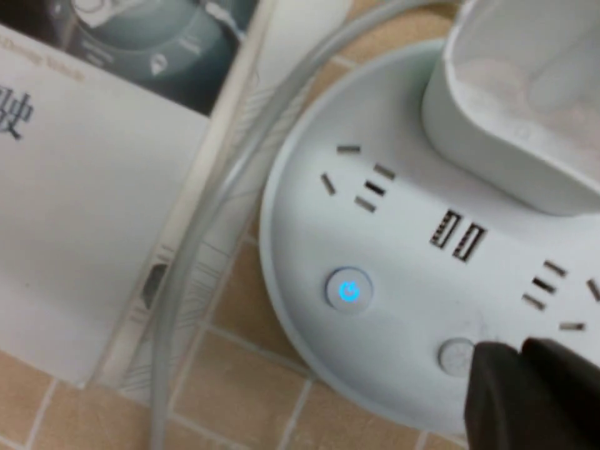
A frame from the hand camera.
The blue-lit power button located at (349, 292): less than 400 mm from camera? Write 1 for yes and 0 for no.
1
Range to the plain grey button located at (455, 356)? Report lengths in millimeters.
210
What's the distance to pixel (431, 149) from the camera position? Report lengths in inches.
8.3
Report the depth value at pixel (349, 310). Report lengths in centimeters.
21.1
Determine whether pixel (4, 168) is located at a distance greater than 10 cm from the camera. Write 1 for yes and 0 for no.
1
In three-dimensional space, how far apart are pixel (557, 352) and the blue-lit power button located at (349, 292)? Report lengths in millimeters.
105
